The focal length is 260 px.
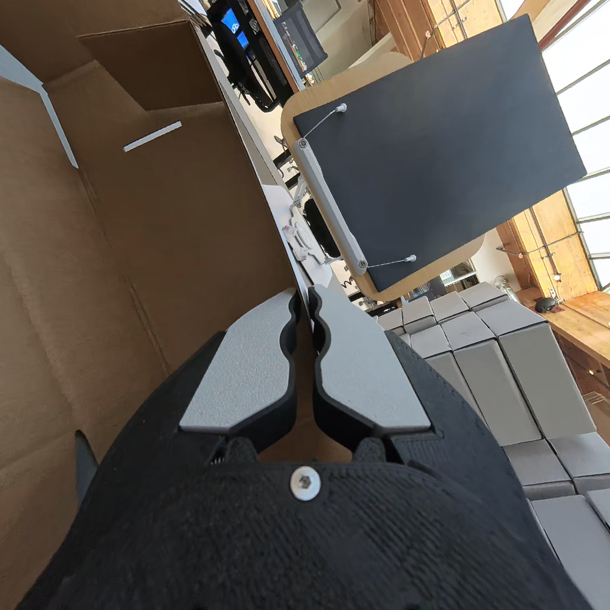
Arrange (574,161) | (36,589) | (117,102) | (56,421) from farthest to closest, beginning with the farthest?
1. (574,161)
2. (117,102)
3. (56,421)
4. (36,589)

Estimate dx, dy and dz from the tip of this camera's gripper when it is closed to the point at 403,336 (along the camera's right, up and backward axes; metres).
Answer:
(0.177, -0.064, -0.318)

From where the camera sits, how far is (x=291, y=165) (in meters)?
3.812

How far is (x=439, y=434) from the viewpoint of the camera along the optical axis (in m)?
0.062

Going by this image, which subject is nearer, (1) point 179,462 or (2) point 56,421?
(1) point 179,462

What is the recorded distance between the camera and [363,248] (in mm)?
392

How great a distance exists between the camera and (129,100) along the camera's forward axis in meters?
0.161

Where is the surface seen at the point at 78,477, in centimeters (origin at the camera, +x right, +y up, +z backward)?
(-9.9, -7.5, -11.2)

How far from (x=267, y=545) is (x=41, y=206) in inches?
7.77

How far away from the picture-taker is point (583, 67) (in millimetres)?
4190

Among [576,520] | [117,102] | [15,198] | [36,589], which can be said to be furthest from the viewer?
[576,520]

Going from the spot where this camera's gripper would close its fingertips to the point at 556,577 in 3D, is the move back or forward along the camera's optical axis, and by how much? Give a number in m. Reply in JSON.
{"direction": "back", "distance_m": 0.103}

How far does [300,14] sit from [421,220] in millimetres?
2767

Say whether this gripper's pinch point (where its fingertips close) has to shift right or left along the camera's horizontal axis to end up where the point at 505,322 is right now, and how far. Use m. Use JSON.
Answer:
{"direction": "right", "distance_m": 0.266}

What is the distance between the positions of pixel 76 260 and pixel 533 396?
475mm

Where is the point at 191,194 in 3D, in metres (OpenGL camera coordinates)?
(-0.071, 0.070, -0.161)

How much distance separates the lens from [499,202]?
1.391 feet

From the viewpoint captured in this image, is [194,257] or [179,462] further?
[194,257]

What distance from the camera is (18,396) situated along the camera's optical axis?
0.107m

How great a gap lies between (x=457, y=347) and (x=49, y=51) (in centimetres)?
45.3

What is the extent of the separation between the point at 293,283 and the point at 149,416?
4.11 inches

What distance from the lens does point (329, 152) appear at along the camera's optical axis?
0.379 m

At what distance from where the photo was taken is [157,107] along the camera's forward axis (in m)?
0.160

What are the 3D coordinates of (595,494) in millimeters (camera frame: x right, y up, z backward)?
(320, -209, -282)

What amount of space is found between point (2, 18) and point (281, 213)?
1.195 feet

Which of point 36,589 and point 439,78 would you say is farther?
point 439,78

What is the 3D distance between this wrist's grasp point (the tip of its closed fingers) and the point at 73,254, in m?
0.135
